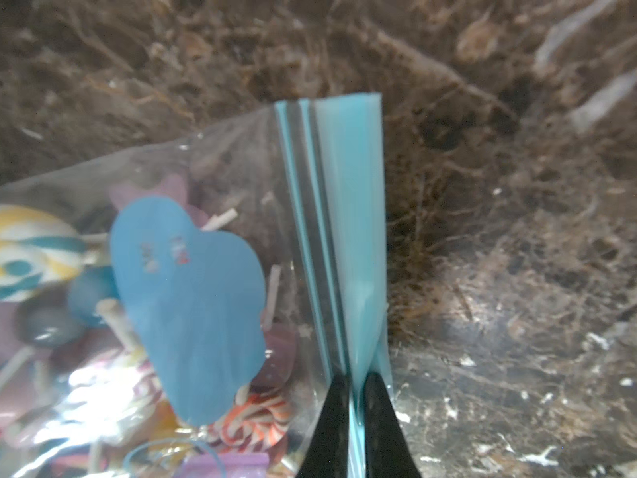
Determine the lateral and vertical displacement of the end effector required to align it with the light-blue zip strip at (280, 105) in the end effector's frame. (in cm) 1.9 cm left; 8.6 cm up.
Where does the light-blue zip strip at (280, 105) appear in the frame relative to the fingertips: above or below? Above.
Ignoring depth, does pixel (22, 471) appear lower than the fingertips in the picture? Yes.
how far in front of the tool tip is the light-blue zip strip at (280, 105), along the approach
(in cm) Around 1.2 cm.
